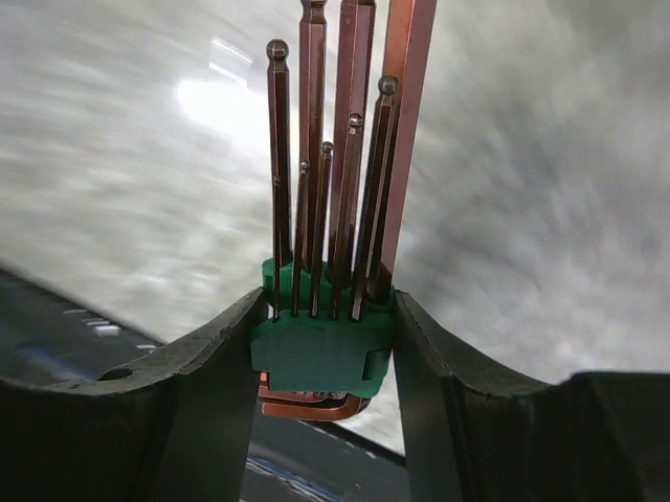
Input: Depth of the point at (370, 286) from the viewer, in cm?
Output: 12.9cm
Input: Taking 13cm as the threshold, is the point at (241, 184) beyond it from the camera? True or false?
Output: true
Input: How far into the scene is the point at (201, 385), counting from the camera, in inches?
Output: 3.1in
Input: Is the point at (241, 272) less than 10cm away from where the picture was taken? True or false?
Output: false
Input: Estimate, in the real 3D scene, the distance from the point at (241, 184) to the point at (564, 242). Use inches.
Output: 6.9in
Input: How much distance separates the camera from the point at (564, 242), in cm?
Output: 20.7cm
